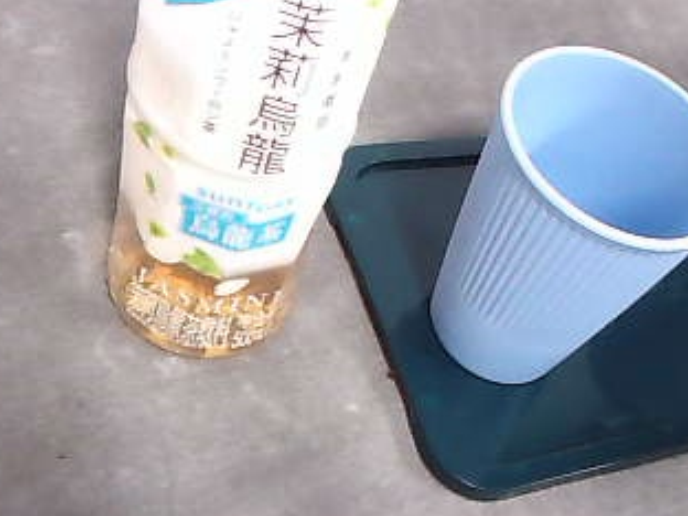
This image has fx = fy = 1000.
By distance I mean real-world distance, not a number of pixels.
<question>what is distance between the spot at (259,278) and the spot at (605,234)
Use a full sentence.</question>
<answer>The estimated distance from the spot at (605,234) to the spot at (259,278) is 4.5 in.</answer>
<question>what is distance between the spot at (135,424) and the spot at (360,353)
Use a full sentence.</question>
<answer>The estimated distance from the spot at (360,353) to the spot at (135,424) is 3.5 in.</answer>
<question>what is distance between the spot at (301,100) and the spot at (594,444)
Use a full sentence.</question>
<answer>The estimated distance from the spot at (594,444) to the spot at (301,100) is 7.8 in.</answer>
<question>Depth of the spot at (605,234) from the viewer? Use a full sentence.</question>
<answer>The distance from the camera to the spot at (605,234) is 11.6 in.</answer>
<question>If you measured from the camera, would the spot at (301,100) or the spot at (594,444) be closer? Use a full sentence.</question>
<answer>Between the spot at (301,100) and the spot at (594,444), the one that comes first in depth is the spot at (301,100).</answer>
